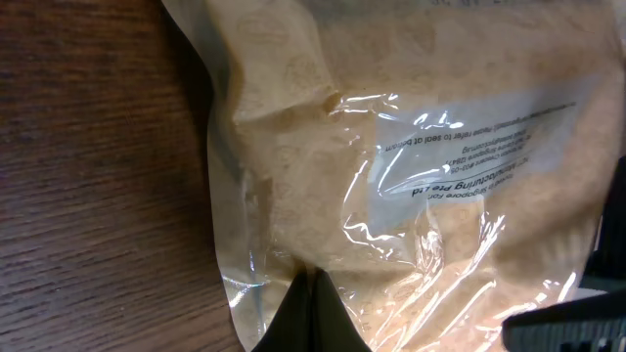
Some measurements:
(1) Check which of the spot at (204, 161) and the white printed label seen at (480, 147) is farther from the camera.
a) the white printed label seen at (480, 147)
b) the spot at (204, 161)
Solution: a
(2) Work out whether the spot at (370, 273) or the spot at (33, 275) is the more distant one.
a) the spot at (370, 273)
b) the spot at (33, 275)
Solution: a
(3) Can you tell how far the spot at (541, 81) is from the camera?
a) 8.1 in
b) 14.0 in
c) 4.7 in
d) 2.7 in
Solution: c
